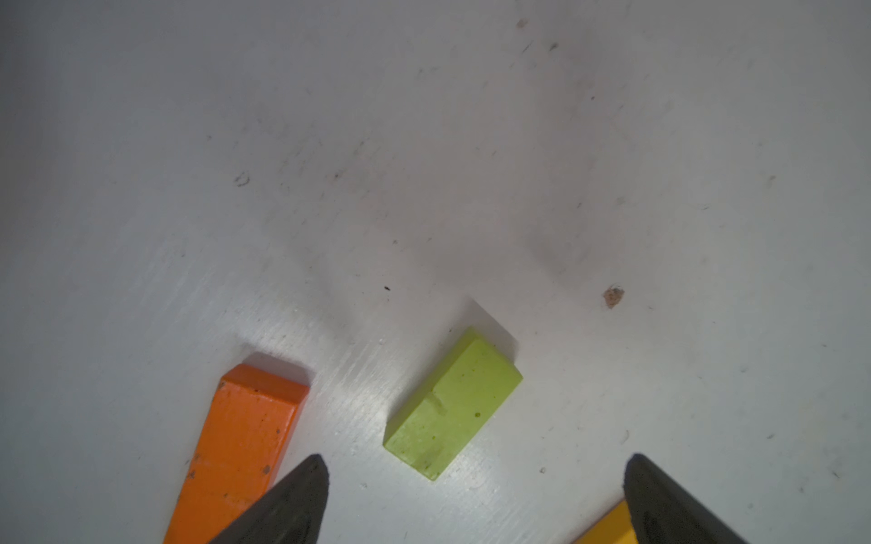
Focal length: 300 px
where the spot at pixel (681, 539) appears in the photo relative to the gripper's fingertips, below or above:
below
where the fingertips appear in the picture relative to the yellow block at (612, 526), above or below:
above
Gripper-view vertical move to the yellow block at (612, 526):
down
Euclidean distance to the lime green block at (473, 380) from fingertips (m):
0.042
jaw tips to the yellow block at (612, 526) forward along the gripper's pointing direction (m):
0.032
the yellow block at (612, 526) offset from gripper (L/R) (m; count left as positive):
-0.084
